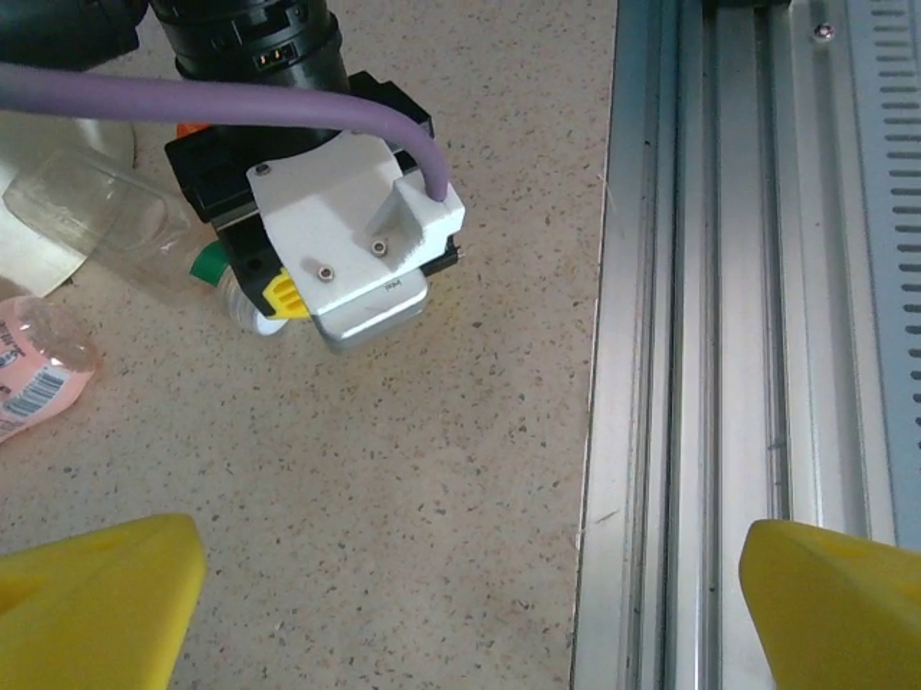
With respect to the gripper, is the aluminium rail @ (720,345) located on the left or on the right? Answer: Right
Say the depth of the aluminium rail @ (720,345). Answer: ~27.9 centimeters
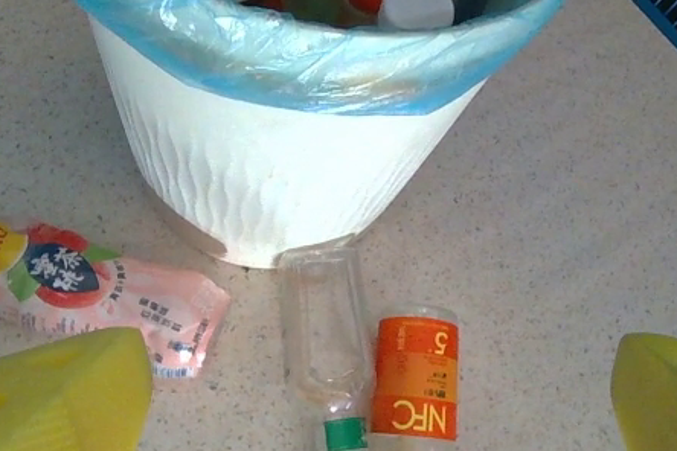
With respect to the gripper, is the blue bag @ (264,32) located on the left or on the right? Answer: Left
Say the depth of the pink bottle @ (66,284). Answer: ~36.5 centimeters
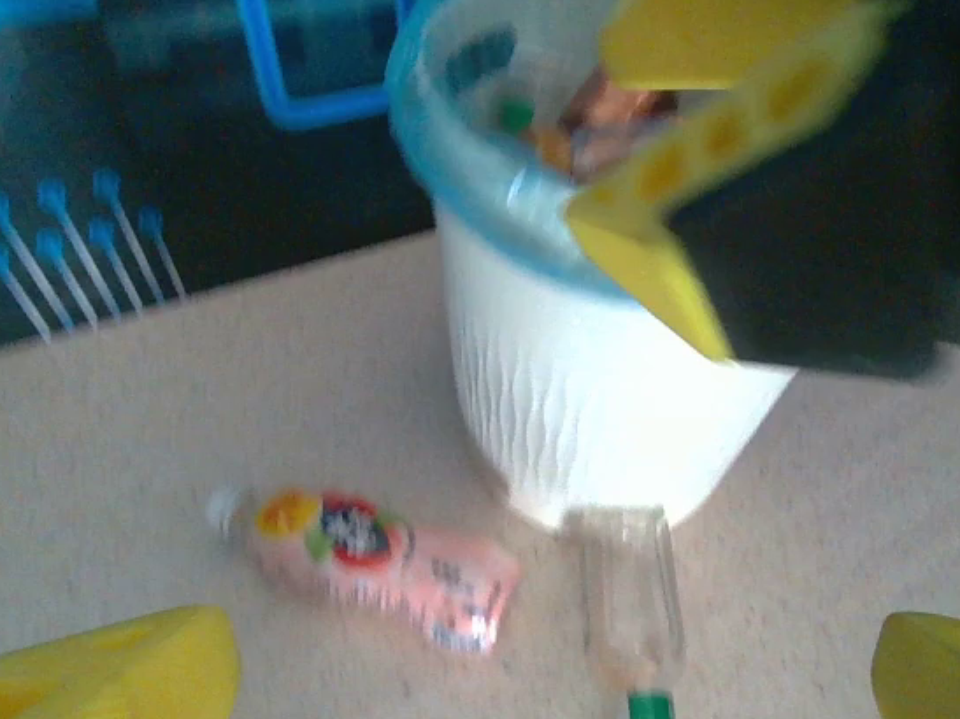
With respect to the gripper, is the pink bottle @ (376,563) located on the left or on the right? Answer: Left
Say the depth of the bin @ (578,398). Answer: ~35.3 centimeters
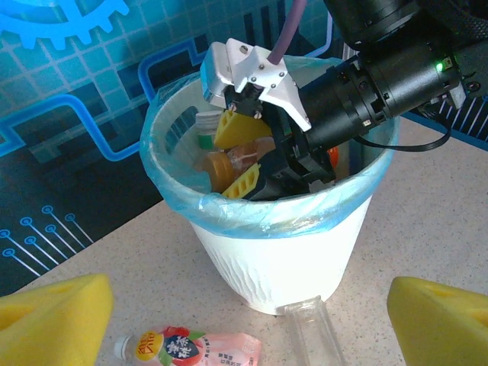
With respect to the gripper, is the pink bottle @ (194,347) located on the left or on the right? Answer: Left
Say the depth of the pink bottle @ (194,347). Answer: ~39.0 centimeters
